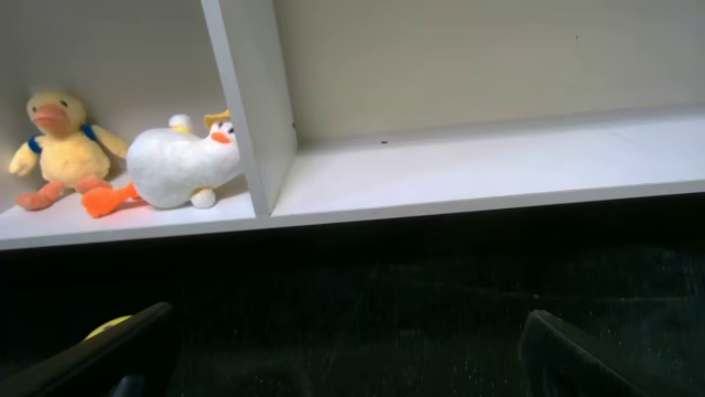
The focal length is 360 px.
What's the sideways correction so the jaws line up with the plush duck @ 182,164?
Around 153 mm to the left.
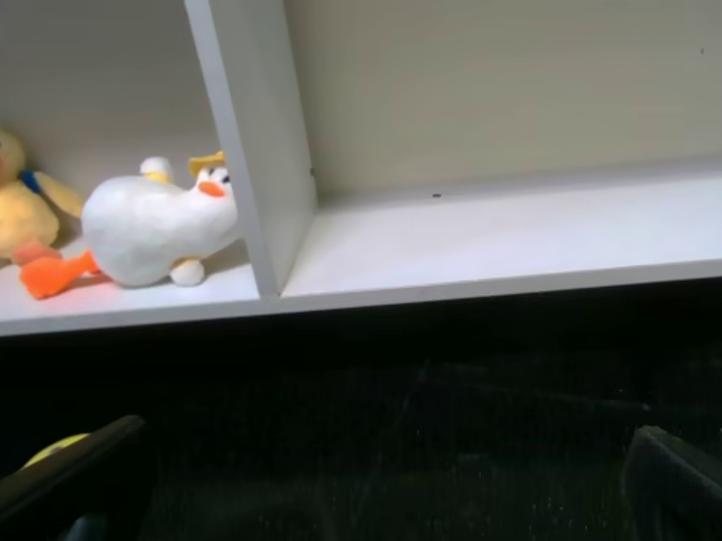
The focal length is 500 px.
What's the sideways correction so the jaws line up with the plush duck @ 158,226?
Around 153 mm to the left.
